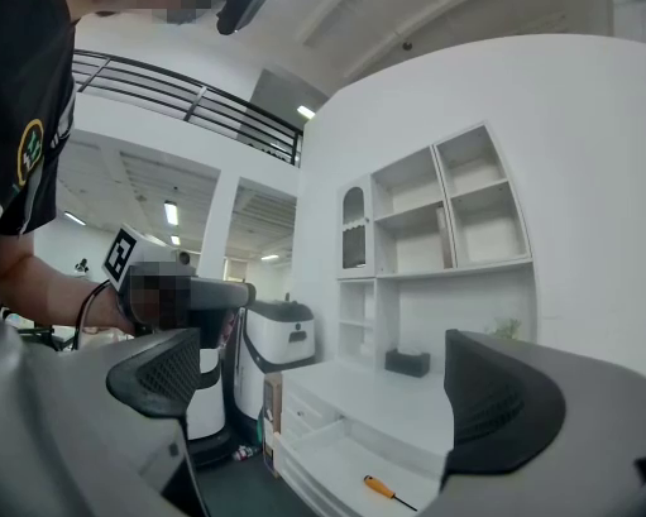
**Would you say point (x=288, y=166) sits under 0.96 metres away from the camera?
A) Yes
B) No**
B

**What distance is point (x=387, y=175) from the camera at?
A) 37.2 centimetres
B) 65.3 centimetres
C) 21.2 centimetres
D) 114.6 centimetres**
D

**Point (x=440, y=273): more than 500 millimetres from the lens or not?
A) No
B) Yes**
B

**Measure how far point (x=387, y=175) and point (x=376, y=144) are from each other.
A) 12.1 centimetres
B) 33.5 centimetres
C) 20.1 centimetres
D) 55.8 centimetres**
D

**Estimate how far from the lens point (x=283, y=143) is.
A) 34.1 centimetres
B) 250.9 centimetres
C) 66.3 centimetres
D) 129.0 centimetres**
B

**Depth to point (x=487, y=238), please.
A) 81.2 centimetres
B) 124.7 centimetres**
A

